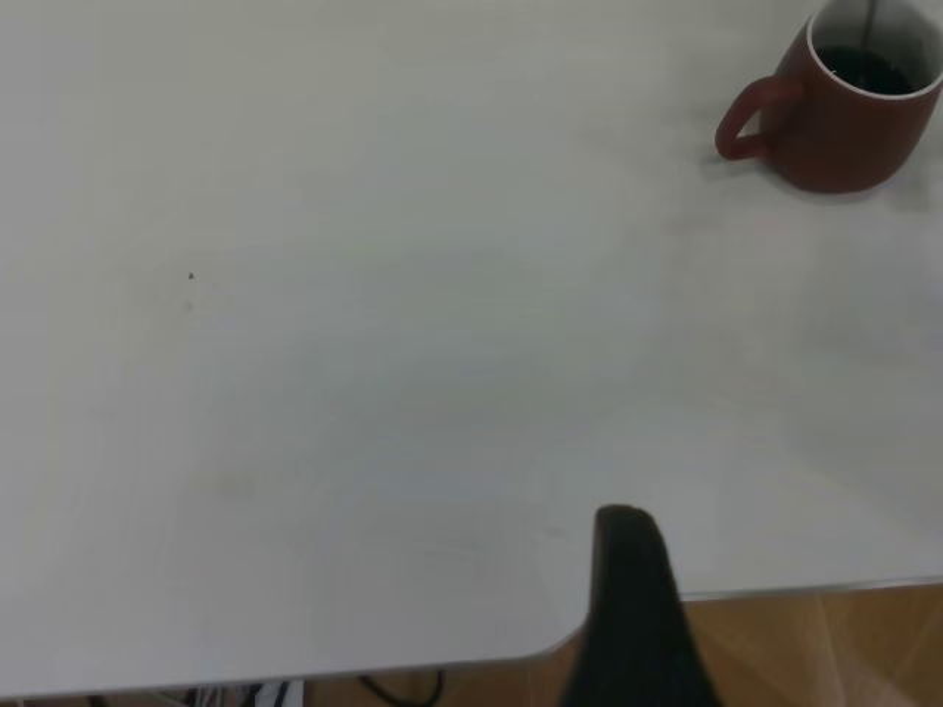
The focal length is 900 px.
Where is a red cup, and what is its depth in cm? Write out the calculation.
Location: (849, 111)
Endpoints: (786, 51), (905, 161)
Size in pixels = √((905 − 786)² + (161 − 51)²) = 162 px
True size ≈ 9.9 cm
Distance = focal length × true size / size in pixels = 900 × 9.9 / 162 = 55.0 cm
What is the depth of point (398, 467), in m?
0.492
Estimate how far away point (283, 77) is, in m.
0.616
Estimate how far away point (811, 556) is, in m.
0.472
